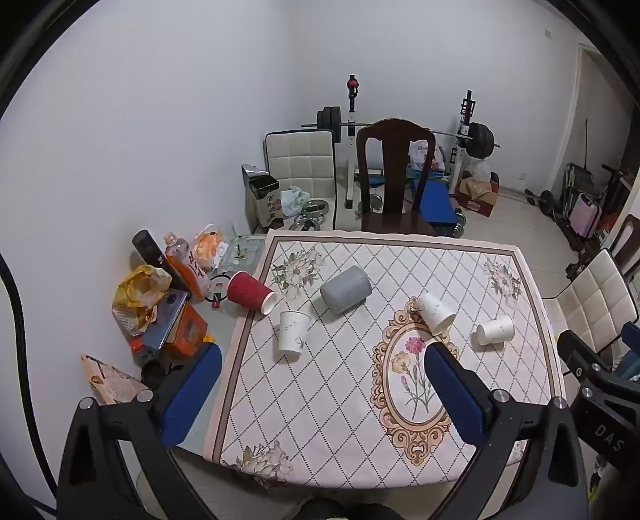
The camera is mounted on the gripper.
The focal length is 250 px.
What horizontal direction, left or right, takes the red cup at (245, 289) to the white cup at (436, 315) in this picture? right
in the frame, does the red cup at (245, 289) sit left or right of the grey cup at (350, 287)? left
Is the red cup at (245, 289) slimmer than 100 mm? Yes.
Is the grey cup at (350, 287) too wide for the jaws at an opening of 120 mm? No.
